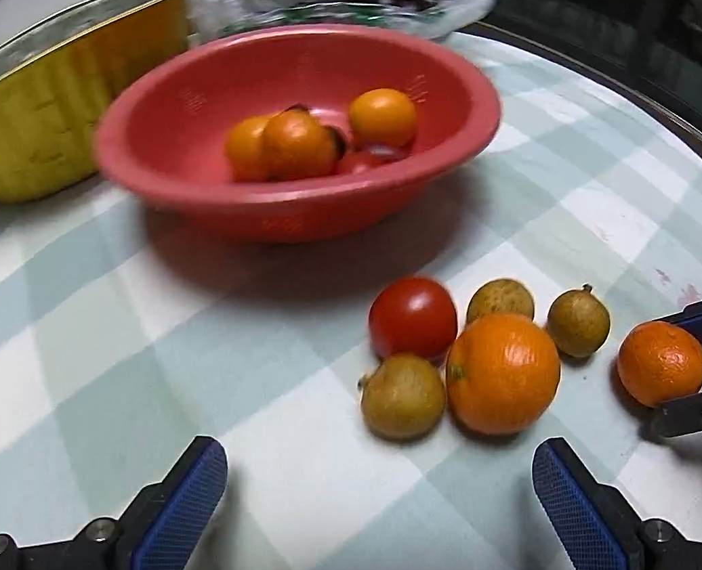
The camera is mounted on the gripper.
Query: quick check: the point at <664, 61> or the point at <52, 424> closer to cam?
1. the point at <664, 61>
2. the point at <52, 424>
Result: 2
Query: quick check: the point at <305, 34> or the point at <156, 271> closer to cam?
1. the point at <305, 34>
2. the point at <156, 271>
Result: 2
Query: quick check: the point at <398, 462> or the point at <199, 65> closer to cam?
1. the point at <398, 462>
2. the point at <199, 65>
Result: 1
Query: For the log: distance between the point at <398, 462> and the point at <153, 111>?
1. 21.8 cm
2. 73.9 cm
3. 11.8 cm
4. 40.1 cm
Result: 1
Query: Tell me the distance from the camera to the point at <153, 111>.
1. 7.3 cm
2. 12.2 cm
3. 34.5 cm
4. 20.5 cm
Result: 4
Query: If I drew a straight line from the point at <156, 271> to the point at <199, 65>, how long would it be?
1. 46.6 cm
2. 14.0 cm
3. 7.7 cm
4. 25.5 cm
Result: 2
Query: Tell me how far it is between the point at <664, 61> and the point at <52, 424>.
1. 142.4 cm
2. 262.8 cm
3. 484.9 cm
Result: 2
